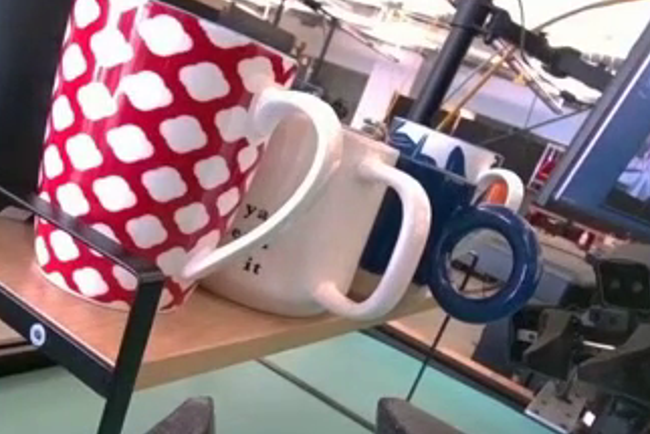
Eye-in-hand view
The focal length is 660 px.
When the handle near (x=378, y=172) is pulled away from the mug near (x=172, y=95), which side of the handle goes last, right or left?
1) right
2) left
Answer: 2)
After turning the picture upside down, would the mug end up nearer the top edge than the handle?
1) yes
2) no
Answer: 2)
Zoomed in at the bottom of this image and scrolling up, which of the mug or the handle comes into view first?
1) the mug
2) the handle
Answer: 2)
Suppose the camera faces due south. Is the handle on the east or west side of the mug?
1) west
2) east
Answer: 1)
